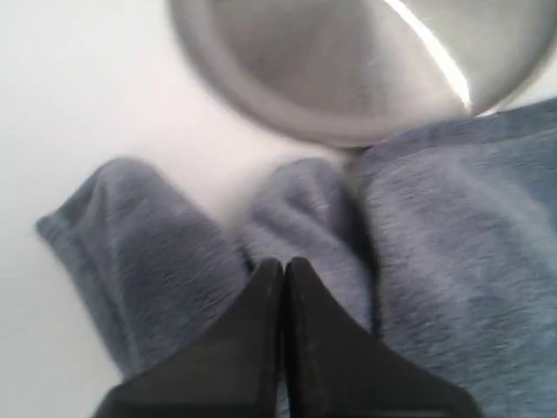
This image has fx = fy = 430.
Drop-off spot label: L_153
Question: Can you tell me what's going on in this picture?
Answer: A black gripper tip is held over a rumpled gray-blue cloth on a pale surface, with a round silvery-gray dish-like object nearby.

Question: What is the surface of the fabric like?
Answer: Soft and slightly fuzzy

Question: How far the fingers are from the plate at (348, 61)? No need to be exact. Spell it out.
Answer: twenty centimetres

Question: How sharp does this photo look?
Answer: Rather soft and blurry

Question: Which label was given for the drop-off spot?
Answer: L_153

